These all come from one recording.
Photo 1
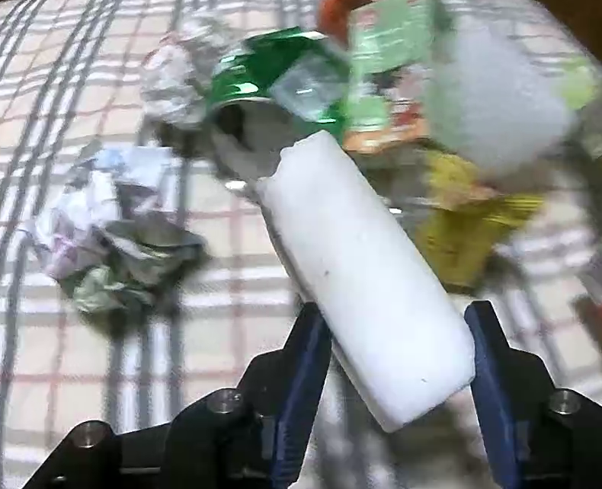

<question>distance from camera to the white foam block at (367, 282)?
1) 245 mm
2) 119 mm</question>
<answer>2</answer>
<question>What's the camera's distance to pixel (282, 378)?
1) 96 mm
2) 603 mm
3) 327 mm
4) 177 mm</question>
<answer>1</answer>
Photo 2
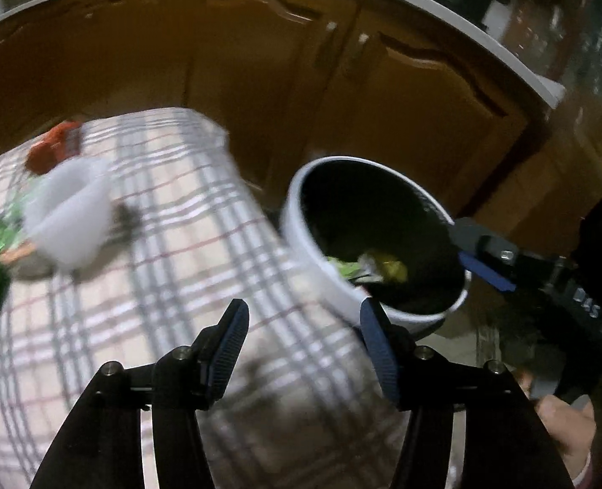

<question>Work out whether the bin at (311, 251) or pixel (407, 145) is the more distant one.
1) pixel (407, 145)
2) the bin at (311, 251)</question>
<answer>1</answer>
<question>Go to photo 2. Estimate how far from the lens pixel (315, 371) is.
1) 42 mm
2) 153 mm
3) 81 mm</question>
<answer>2</answer>
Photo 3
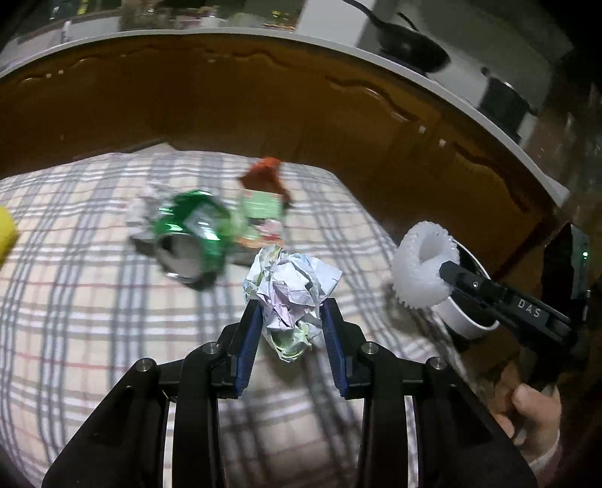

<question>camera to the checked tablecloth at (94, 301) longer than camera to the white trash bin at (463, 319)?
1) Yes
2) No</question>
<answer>2</answer>
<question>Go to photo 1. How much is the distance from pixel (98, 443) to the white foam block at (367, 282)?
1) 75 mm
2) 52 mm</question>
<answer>1</answer>
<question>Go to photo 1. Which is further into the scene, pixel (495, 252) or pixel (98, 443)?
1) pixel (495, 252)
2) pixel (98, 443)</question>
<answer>1</answer>
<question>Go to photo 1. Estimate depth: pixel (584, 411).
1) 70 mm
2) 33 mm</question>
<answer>1</answer>
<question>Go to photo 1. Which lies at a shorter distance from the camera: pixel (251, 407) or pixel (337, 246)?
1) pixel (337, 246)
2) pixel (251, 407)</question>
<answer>2</answer>
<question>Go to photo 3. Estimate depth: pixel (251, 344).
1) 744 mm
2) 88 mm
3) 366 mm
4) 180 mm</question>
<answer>2</answer>
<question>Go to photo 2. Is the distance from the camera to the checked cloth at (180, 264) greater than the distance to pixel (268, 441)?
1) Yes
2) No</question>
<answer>1</answer>
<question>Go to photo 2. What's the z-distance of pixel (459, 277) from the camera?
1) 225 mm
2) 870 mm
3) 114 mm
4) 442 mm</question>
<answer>1</answer>
